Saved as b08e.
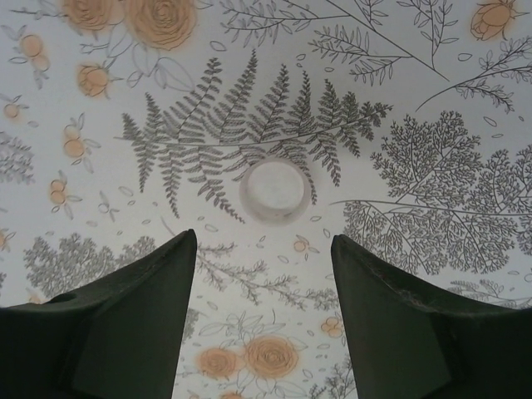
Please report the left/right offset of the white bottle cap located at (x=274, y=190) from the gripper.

0.6 centimeters to the right.

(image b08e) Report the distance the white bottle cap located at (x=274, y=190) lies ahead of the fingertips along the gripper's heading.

5.3 centimeters.

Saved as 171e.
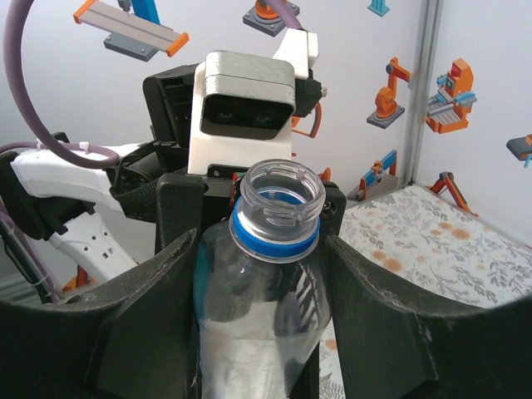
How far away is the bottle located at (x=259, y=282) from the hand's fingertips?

4.1 centimeters.

